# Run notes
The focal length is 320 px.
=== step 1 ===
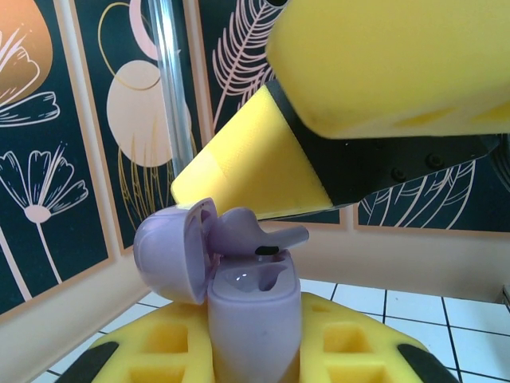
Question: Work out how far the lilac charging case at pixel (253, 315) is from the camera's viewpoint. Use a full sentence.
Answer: Along the camera's viewing axis, the lilac charging case at pixel (253, 315) is 2.3 inches out.

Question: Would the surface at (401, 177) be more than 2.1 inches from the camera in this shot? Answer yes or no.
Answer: Yes.

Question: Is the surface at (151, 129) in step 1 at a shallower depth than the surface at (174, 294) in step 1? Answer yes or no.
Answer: No.

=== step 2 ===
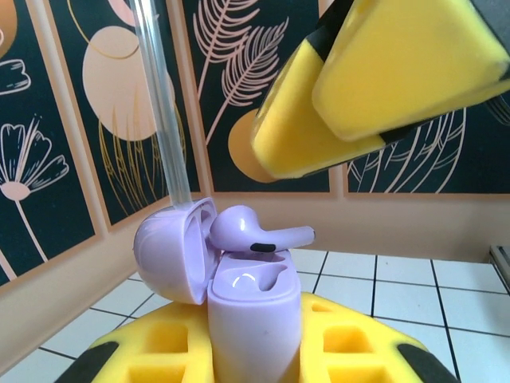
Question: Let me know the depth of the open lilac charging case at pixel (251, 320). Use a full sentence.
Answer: Looking through the camera, the open lilac charging case at pixel (251, 320) is about 2.3 inches away.

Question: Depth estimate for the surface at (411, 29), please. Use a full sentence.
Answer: The camera sees the surface at (411, 29) at a depth of 2.6 inches.

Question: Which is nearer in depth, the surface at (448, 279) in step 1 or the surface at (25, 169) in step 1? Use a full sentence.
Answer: Looking at the surface at (448, 279) in step 1 and the surface at (25, 169) in step 1, what sits nearer the lens is the surface at (25, 169) in step 1.

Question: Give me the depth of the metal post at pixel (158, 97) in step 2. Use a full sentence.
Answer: Relative to the camera, the metal post at pixel (158, 97) in step 2 sits at a depth of 31.3 inches.

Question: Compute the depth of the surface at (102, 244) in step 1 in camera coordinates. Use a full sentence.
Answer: The z-distance from the camera to the surface at (102, 244) in step 1 is 25.5 inches.

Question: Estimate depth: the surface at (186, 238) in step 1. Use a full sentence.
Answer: The distance from the camera to the surface at (186, 238) in step 1 is 2.5 inches.

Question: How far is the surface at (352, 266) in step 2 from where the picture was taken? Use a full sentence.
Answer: Looking through the camera, the surface at (352, 266) in step 2 is about 24.5 inches away.

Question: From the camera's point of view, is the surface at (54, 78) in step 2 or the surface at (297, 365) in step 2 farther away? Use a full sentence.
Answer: Of the surface at (297, 365) in step 2 and the surface at (54, 78) in step 2, the one farther from the camera is the surface at (54, 78) in step 2.

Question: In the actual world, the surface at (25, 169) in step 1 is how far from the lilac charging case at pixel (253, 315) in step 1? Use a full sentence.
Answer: The lilac charging case at pixel (253, 315) in step 1 lies at a distance from the surface at (25, 169) in step 1 of about 23.4 inches.

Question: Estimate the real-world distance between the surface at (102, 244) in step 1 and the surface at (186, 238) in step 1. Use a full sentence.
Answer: A straight line from the surface at (102, 244) in step 1 to the surface at (186, 238) in step 1 would be 26.1 inches long.

